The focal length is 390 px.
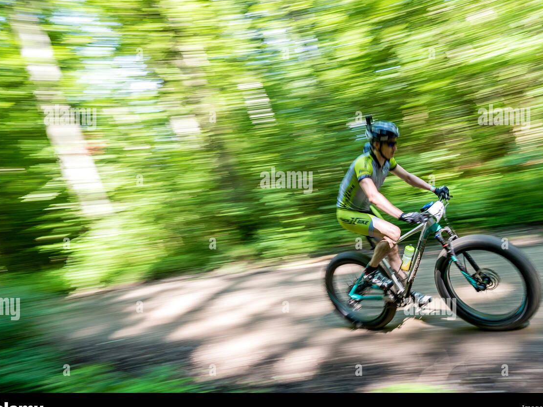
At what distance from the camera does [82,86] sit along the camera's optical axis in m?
7.62

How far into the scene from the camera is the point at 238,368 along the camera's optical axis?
3674mm

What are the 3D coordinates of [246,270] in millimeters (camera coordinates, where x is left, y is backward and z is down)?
(439, -6816, 1181)

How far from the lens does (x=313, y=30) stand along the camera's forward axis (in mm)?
7269

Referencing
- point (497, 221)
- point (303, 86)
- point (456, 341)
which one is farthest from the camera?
point (303, 86)

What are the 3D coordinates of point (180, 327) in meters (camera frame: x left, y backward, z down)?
(1.14, -4.92, 1.56)

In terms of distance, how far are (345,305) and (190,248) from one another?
4.04 m

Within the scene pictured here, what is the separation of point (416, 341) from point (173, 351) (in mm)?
2543

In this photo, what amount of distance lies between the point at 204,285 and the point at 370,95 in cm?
444

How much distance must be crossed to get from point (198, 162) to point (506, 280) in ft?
18.8

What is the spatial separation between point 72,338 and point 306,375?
331 centimetres

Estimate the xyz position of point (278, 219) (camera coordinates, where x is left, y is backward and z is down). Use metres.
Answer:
(-0.14, -7.22, 0.30)

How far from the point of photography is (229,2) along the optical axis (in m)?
7.46

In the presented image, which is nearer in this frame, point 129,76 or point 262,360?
point 262,360

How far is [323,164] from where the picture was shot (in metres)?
7.27

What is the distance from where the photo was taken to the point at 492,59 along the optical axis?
21.0 feet

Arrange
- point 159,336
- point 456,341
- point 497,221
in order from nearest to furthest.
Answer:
point 456,341 → point 159,336 → point 497,221

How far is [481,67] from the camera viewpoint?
6465mm

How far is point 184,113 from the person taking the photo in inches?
305

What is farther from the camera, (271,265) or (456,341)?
(271,265)

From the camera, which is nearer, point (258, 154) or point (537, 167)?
point (537, 167)

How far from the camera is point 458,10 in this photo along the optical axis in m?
6.53
